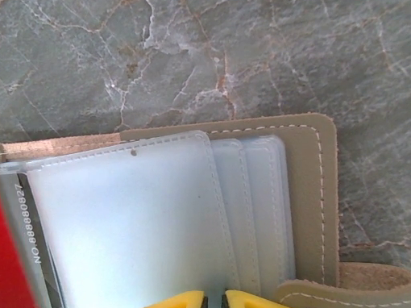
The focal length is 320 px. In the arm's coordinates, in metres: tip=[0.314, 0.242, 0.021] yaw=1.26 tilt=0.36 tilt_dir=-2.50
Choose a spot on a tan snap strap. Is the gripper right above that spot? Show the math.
Tan snap strap: pixel (365, 296)
Going straight down, the gripper lands at: (216, 303)
Gap right in the image ≈ 0.038 m
Gap up in the image ≈ 0.015 m
Image right, in the arm's axes = (cos(yaw), sin(yaw)) = (cos(1.26), sin(1.26)) = (0.306, 0.952)
Image up, in the arm's axes = (-sin(yaw), cos(yaw)) = (-0.952, 0.306)
Move = gap right × image right + gap up × image up = 0.038 × (0.306, 0.952) + 0.015 × (-0.952, 0.306) = (-0.003, 0.041) m
New position = tip + move = (0.314, 0.242) + (-0.003, 0.041) = (0.311, 0.283) m
Distance to move = √((-0.003)² + 0.041²) = 0.041 m
Lined up (within 0.02 m)? 0.041 ≥ 0.02, so no
